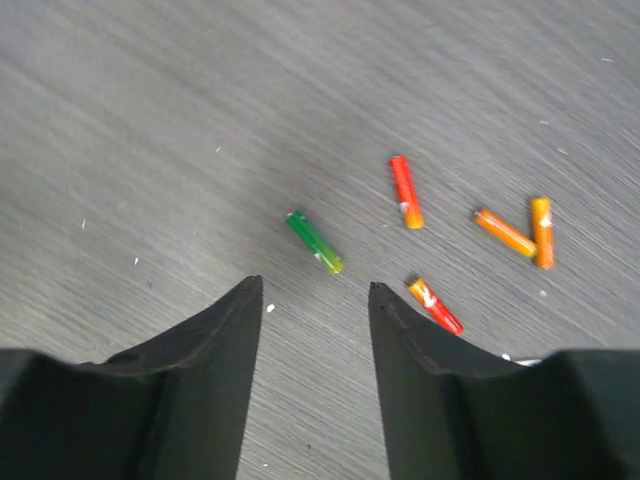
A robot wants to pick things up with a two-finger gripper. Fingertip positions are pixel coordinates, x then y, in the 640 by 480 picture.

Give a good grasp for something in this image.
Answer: [[498, 263], [551, 187]]

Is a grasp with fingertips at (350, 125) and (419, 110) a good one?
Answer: No

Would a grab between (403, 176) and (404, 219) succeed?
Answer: No

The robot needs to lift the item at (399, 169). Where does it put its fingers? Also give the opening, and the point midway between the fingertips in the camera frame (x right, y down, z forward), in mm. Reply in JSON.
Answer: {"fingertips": [[377, 200], [427, 185]], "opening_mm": 32, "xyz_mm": [48, -28, 233]}

